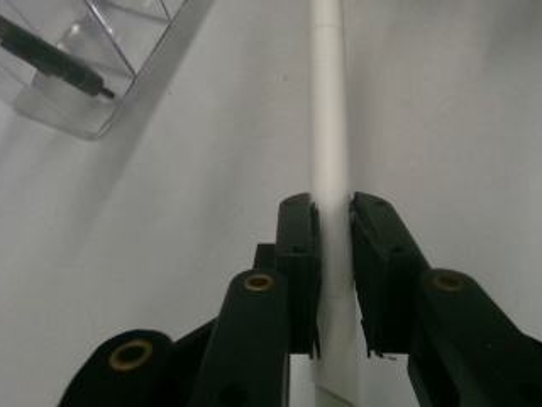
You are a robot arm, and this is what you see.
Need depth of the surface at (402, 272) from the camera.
73mm
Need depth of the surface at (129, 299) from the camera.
174mm
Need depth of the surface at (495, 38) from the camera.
202mm
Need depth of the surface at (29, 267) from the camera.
183mm
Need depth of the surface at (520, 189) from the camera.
172mm
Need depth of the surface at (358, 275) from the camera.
93mm
